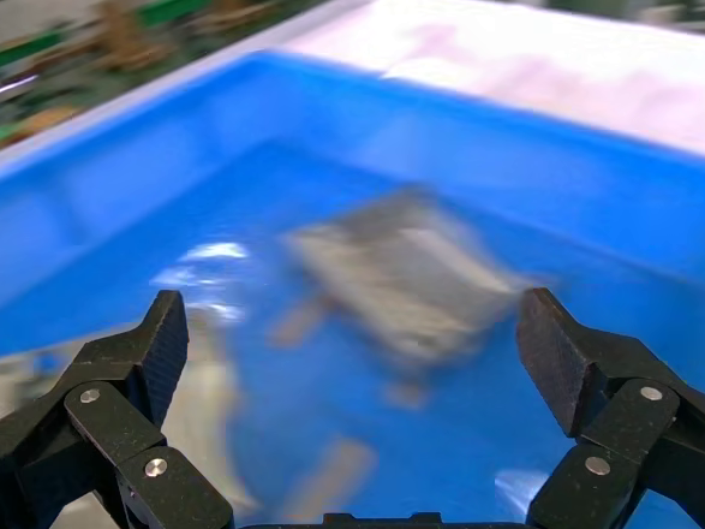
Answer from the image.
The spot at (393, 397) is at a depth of 11 inches.
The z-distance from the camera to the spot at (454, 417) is 10 inches.
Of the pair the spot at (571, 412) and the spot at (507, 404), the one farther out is the spot at (507, 404).
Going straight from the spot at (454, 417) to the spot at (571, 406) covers 5 inches.
